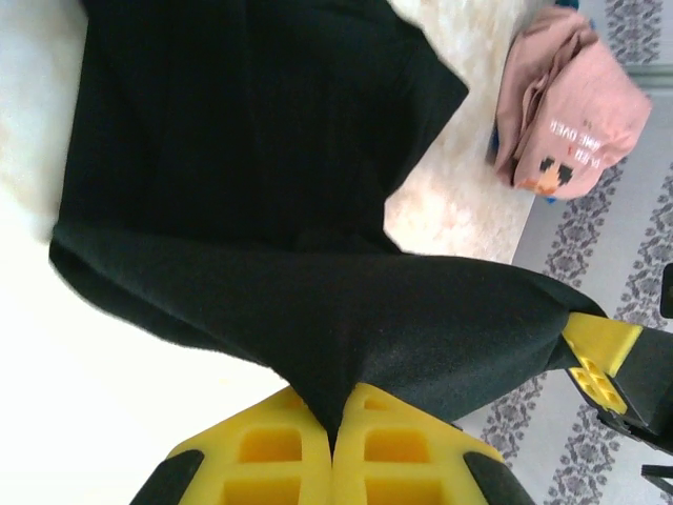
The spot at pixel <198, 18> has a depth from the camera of 21 cm.
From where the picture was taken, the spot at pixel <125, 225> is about 22 cm away.
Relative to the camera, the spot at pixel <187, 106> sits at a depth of 23 cm.
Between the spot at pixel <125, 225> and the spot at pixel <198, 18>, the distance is 12 cm.
